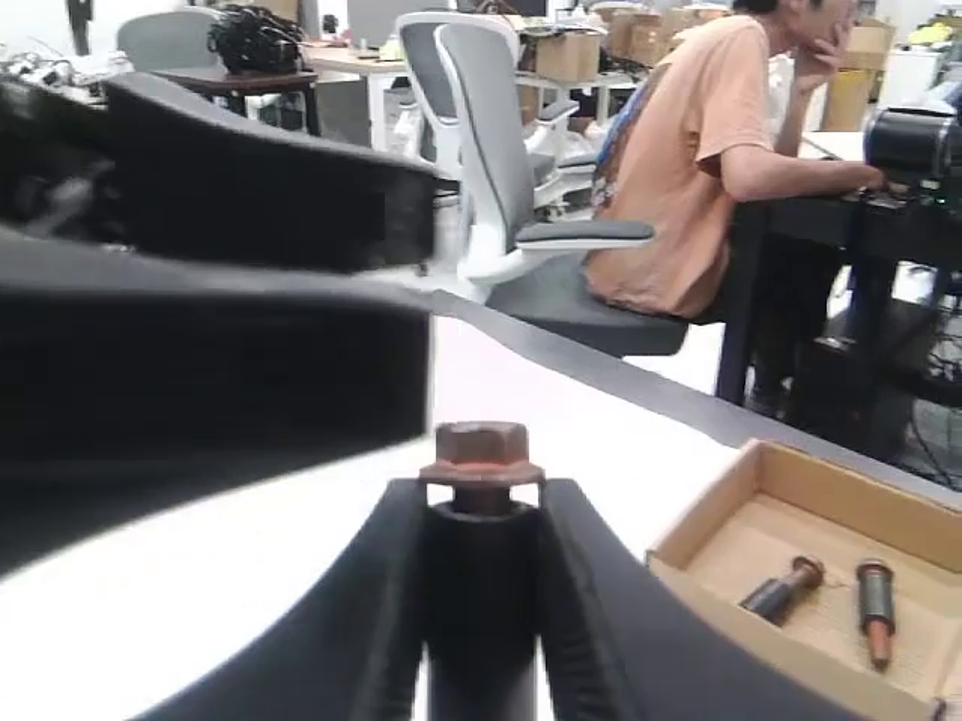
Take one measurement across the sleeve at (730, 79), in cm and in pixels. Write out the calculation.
Real size ~ 18.1 cm
Edges: (729, 37), (734, 146)
Size in the image = sqrt((734 - 729)**2 + (146 - 37)**2) = 109 px
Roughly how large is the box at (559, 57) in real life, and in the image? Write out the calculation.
Real size ~ 28.0 cm
Edges: (535, 57), (598, 57)
Size in the image = 598 - 535 = 63 px
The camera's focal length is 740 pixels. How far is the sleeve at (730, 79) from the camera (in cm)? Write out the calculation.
Depth = focal length * real size / size in the image = 740 * 18.1 / 109 = 122.9 cm
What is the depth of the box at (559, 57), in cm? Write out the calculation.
Depth = focal length * real size / size in the image = 740 * 28.0 / 63 = 328.9 cm
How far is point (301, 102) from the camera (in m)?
2.05
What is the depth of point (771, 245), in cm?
138.5
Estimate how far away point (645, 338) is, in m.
1.55
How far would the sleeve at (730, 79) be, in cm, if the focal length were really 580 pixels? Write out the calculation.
Depth = focal length * real size / size in the image = 580 * 18.1 / 109 = 96.3 cm
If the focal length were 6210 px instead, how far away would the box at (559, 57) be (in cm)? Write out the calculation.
Depth = focal length * real size / size in the image = 6210 * 28.0 / 63 = 2760.0 cm
